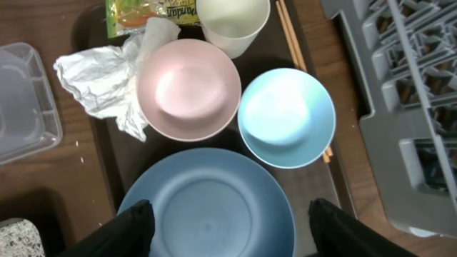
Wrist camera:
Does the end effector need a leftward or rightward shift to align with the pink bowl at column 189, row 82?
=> left
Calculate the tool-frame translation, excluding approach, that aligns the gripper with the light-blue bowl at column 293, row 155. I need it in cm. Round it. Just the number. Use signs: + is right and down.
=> 8, 9
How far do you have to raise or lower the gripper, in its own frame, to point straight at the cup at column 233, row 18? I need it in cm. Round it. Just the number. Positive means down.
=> -7
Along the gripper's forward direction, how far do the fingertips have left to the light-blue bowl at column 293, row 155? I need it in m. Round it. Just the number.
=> 0.18
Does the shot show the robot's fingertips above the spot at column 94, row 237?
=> yes
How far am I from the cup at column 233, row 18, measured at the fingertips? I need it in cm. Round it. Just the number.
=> 23
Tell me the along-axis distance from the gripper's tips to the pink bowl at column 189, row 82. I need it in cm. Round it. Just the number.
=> 24
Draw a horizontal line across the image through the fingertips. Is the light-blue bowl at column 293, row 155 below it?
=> no
